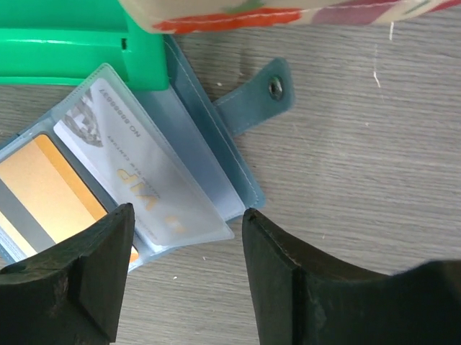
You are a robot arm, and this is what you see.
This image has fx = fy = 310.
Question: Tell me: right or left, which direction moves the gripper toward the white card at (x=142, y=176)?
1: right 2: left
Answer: 2: left

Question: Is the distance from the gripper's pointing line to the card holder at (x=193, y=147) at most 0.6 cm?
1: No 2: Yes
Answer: 1: No

